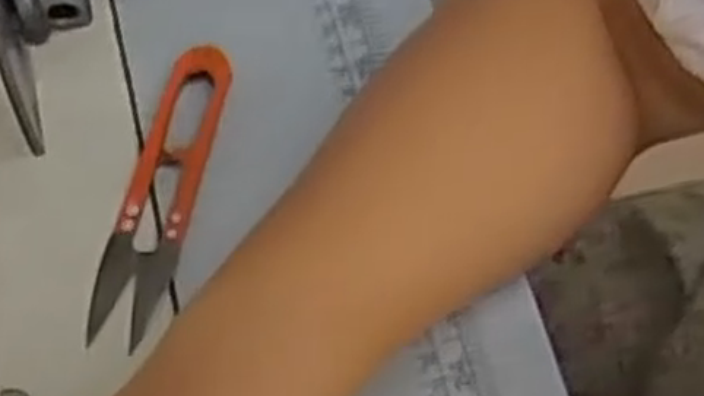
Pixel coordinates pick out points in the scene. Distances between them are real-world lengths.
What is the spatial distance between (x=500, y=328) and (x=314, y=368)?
0.10m

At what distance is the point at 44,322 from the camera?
38.6 centimetres

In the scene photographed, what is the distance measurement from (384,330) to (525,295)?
8.3cm

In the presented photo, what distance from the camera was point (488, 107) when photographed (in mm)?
368

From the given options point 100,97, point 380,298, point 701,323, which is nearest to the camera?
point 380,298

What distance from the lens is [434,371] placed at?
39.0cm

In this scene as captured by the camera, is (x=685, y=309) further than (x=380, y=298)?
Yes

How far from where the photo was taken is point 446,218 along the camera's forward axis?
349mm

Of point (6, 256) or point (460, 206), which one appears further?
point (6, 256)

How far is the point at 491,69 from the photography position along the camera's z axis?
0.38 meters

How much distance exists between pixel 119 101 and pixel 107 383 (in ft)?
0.36

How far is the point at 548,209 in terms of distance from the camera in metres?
0.37

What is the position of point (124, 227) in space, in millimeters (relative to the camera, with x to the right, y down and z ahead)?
(-82, 11, 405)

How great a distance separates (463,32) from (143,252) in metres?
0.14

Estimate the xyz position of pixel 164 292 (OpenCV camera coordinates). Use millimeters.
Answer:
(-66, 34, 398)

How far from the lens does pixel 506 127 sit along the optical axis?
365 millimetres

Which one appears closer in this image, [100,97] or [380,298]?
[380,298]

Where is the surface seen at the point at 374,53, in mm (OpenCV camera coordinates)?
(9, -58, 450)

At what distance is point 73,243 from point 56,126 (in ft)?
0.16

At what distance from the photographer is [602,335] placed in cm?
59.1

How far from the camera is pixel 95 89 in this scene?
1.406 ft

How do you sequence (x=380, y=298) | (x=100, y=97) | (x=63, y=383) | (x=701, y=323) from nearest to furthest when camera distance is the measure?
(x=380, y=298), (x=63, y=383), (x=100, y=97), (x=701, y=323)
